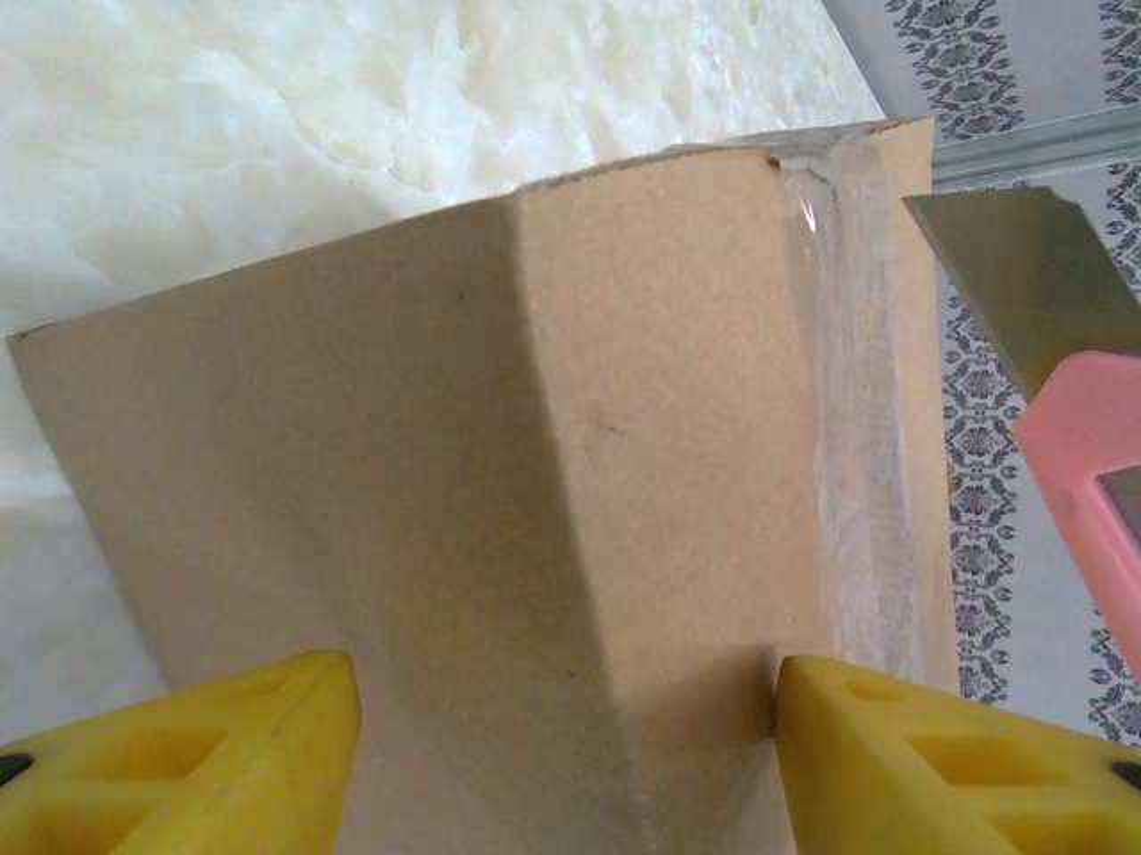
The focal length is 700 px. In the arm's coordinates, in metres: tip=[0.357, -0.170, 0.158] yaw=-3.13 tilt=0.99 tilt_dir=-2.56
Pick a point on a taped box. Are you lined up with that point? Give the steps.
Taped box: pixel (576, 446)
Spot straight below the gripper: (564, 689)
Error right in the image ~ -0.020 m
Error up in the image ~ 0.033 m
Image right, in the arm's axes = (cos(yaw), sin(yaw)) = (cos(-3.13), sin(-3.13)) = (-1.000, -0.012)
Image up, in the arm's axes = (-sin(yaw), cos(yaw)) = (0.012, -1.000)
Move = error right * image right + error up * image up = -0.020 * (-1.000, -0.012) + 0.033 * (0.012, -1.000) = (0.020, -0.033) m
New position = tip + move = (0.357, -0.170) + (0.020, -0.033) = (0.377, -0.203) m
Length of the move = sqrt(0.020**2 + (-0.033)**2) = 0.039 m
Lined up (within 0.02 m)? 0.039 >= 0.02, so no
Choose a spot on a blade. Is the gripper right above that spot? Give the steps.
Blade: pixel (1024, 257)
Spot straight below the gripper: (564, 689)
Error right in the image ~ 0.048 m
Error up in the image ~ 0.060 m
Image right, in the arm's axes = (cos(yaw), sin(yaw)) = (cos(-3.13), sin(-3.13)) = (-1.000, -0.012)
Image up, in the arm's axes = (-sin(yaw), cos(yaw)) = (0.012, -1.000)
Move = error right * image right + error up * image up = 0.048 * (-1.000, -0.012) + 0.060 * (0.012, -1.000) = (-0.047, -0.061) m
New position = tip + move = (0.357, -0.170) + (-0.047, -0.061) = (0.310, -0.231) m
Length of the move = sqrt((-0.047)**2 + (-0.061)**2) = 0.077 m
Lined up (within 0.02 m)? 0.077 >= 0.02, so no
